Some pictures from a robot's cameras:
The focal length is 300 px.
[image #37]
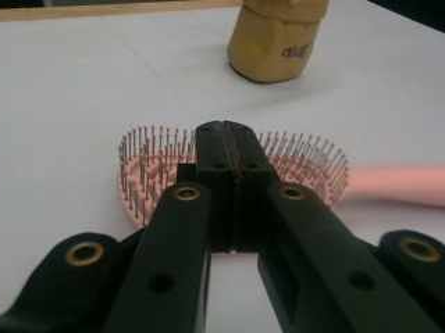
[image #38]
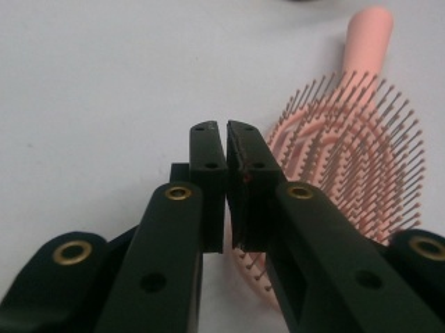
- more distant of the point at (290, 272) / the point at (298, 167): point at (298, 167)
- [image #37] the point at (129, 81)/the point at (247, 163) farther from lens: point at (129, 81)
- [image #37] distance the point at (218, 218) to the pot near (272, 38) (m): 0.22
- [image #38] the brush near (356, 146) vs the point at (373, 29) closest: brush near (356, 146)
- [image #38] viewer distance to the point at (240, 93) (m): 0.19
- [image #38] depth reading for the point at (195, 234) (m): 0.06
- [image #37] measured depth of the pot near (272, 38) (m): 0.26
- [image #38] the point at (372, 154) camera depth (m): 0.17
